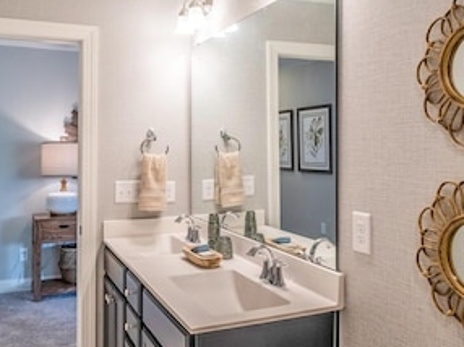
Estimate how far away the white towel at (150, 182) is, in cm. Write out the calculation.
Endpoints: (152, 152), (151, 213)
Actual size ~ 34.1 cm
Apparent size = sqrt((152 - 151)**2 + (213 - 152)**2) = 61 px
Focal length ~ 520 px
Depth = focal length * actual size / apparent size = 520 * 34.1 / 61 = 290.7 cm
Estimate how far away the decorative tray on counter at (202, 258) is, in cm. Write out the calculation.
Endpoints: (182, 255), (223, 259)
Actual size ~ 17.8 cm
Apparent size = sqrt((223 - 182)**2 + (259 - 255)**2) = 41 px
Depth = focal length * actual size / apparent size = 520 * 17.8 / 41 = 225.8 cm
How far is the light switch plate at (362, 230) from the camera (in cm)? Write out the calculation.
Endpoints: (361, 211), (361, 254)
Actual size ~ 13.2 cm
Apparent size = 254 - 211 = 43 px
Depth = focal length * actual size / apparent size = 520 * 13.2 / 43 = 159.6 cm
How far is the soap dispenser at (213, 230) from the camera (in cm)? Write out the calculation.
Endpoints: (214, 212), (214, 249)
Actual size ~ 18.1 cm
Apparent size = 249 - 212 = 37 px
Depth = focal length * actual size / apparent size = 520 * 18.1 / 37 = 254.4 cm
